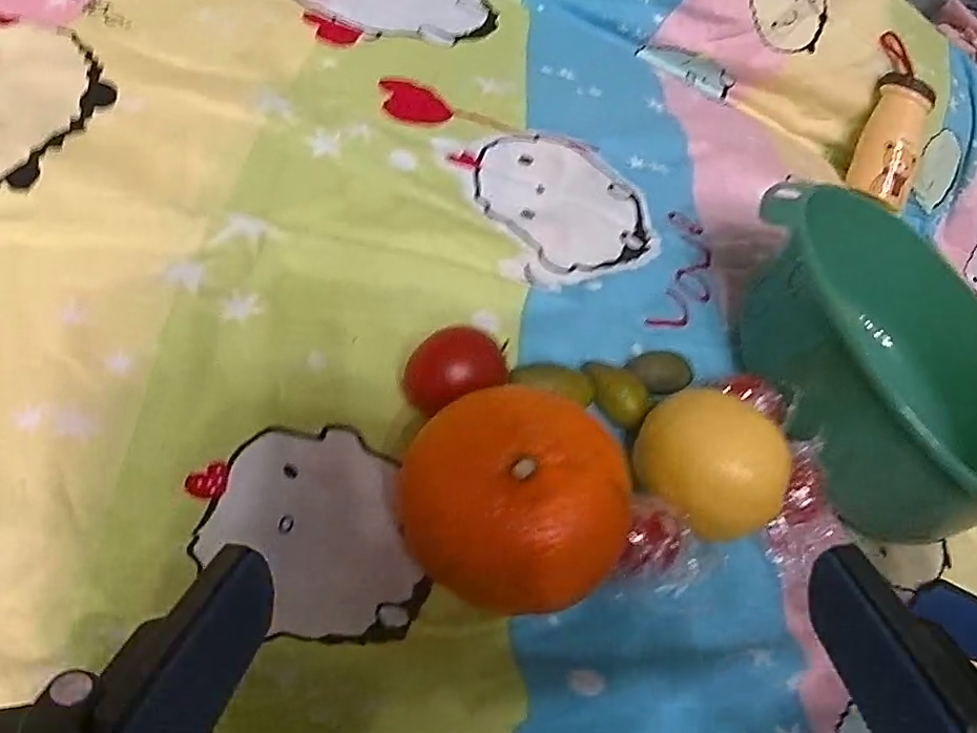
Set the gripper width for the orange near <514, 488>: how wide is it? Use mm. around 62mm
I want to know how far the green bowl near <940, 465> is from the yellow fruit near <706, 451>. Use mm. around 102mm
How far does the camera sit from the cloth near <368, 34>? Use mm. around 322mm
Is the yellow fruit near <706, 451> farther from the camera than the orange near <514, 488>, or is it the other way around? the yellow fruit
